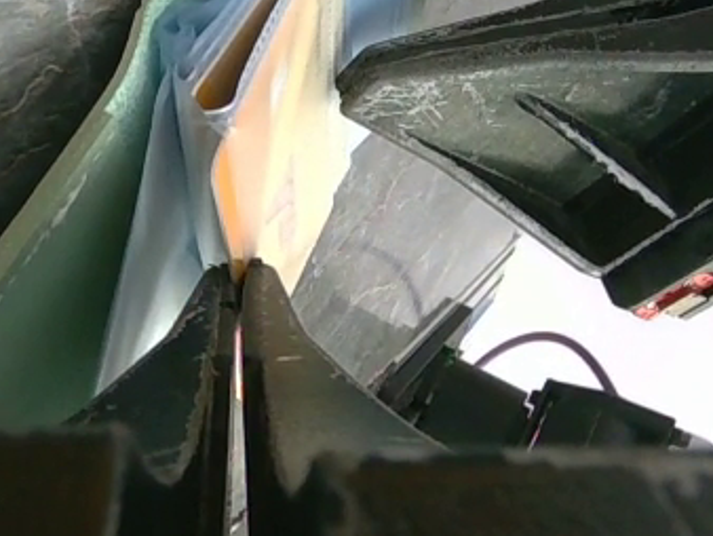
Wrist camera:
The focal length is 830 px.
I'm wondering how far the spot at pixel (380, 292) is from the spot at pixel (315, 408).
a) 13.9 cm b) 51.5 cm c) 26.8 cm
c
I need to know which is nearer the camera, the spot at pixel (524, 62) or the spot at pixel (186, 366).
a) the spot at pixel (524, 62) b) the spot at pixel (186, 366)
b
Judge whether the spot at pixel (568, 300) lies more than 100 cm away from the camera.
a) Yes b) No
b
